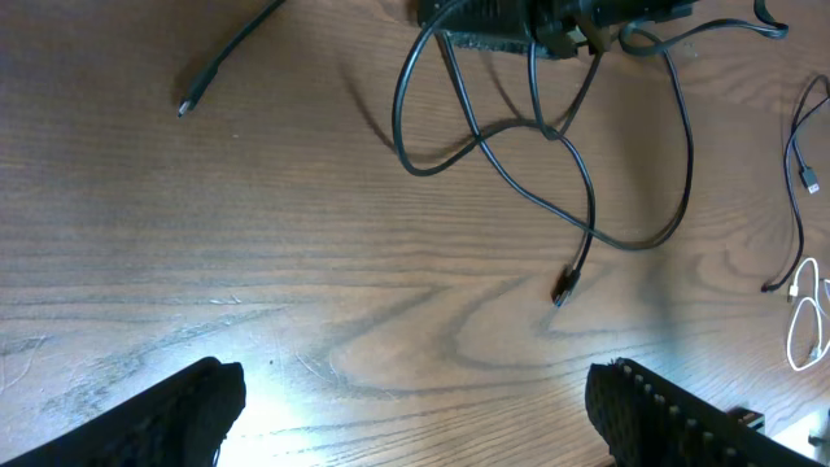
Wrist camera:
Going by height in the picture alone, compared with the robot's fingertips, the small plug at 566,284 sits higher.
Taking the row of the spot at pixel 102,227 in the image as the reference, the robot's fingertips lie below it.
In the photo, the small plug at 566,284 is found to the right of the gripper.
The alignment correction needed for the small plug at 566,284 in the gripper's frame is 13.0 centimetres right and 13.0 centimetres down.
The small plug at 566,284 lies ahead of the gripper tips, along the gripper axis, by 24.1 centimetres.
